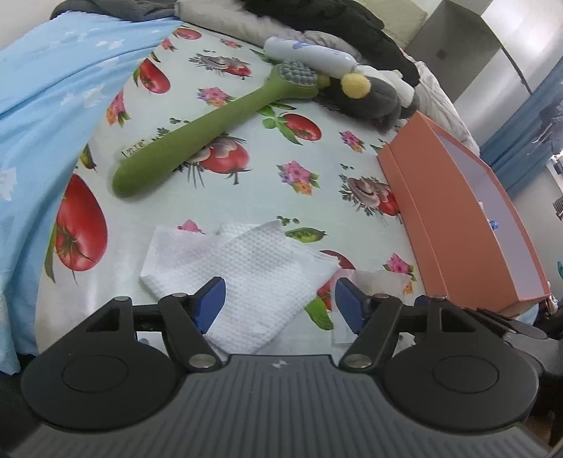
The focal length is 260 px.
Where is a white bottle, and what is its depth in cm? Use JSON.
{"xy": [333, 62], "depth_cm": 43.4}
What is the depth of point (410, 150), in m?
0.388
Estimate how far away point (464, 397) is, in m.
0.039
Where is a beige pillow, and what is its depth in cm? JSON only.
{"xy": [403, 18], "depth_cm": 143.4}
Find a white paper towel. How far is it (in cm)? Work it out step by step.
Position in the image: (272, 274)
Opposite edges: (189, 232), (294, 316)
Size in pixels = sqrt((294 - 189)^2 + (316 - 232)^2) = 134 px
Actual size: about 11.5 cm
Depth = focal length * actual size / size in pixels = 260 * 11.5 / 134 = 22.3 cm
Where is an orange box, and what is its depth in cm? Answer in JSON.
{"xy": [438, 181], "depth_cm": 32.4}
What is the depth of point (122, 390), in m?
0.043
